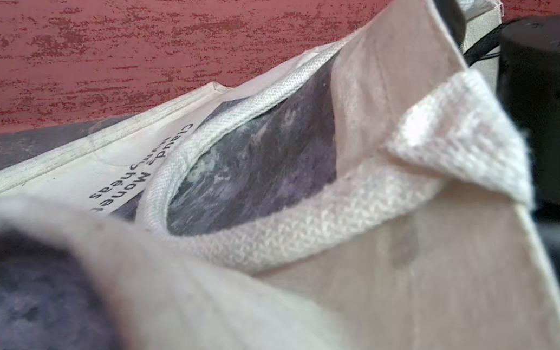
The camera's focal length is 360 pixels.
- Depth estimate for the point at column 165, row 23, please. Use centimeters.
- Around 54 cm.
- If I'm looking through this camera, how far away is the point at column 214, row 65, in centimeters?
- 62 cm from the camera.
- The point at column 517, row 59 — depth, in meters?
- Close to 0.13 m.
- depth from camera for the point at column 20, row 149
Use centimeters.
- It's 47 cm away.
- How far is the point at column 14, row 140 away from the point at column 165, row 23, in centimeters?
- About 25 cm, straight-line.
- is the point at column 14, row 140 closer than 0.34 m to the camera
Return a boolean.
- false
